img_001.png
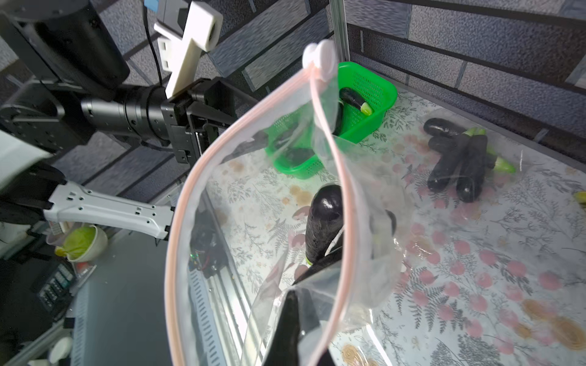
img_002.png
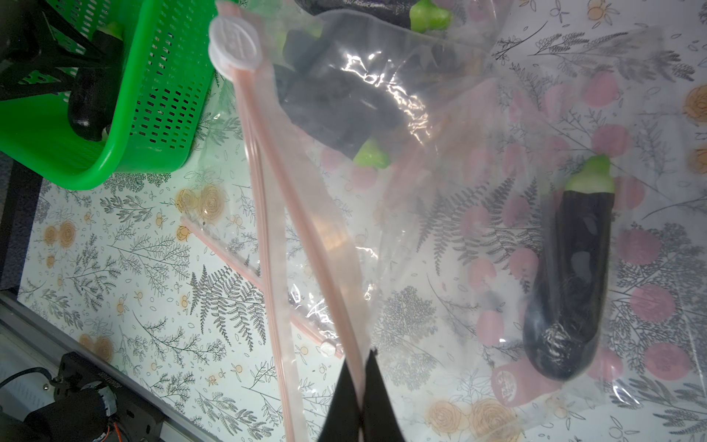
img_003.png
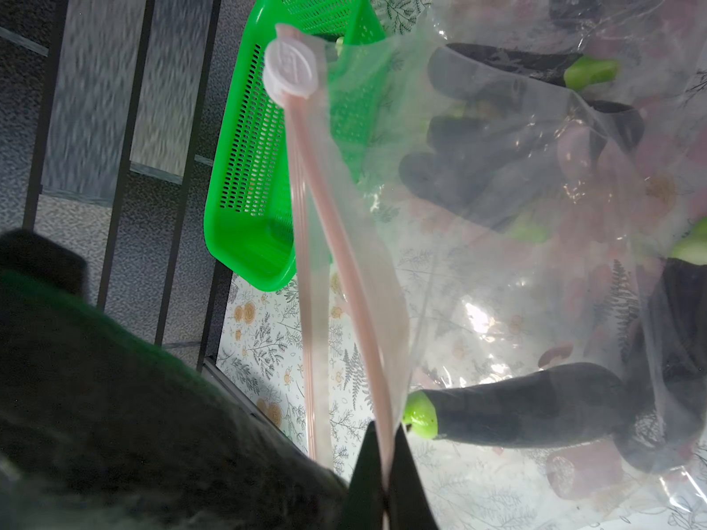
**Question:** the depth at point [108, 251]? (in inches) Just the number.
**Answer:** 21.3

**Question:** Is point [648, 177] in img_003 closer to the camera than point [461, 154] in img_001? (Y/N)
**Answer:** Y.

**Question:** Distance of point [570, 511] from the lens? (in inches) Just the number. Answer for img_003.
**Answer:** 8.6

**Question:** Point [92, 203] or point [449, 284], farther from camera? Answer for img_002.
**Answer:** point [92, 203]

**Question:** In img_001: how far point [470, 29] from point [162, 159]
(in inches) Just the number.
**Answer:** 36.4

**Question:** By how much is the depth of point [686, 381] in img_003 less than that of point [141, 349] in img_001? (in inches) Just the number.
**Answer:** 13.1

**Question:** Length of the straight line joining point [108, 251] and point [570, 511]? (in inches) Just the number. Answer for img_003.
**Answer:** 27.3

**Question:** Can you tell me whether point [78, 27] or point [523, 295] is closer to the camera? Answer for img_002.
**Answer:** point [523, 295]

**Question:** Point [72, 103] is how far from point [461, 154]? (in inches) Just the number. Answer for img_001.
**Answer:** 25.3

